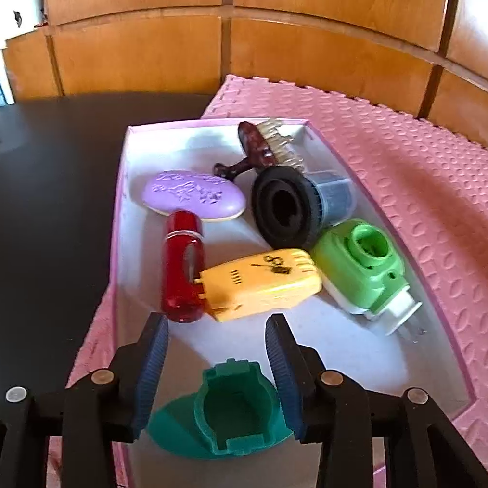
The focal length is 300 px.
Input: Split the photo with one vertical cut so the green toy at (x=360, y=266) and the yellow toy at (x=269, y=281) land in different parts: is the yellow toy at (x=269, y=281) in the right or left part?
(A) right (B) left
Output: (B) left
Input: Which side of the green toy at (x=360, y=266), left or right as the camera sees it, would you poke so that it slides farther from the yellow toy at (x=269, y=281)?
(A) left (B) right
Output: (A) left
